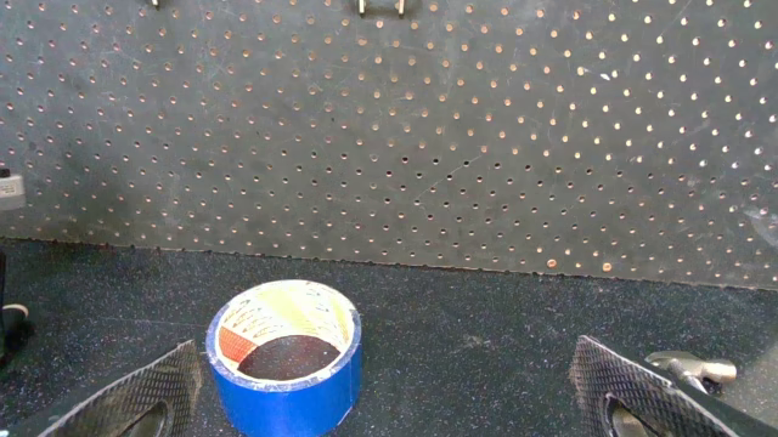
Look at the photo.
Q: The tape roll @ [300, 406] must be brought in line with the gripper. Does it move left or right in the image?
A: Right.
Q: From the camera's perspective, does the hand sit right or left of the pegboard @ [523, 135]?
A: Left.
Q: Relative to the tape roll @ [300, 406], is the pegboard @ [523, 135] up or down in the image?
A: Up.
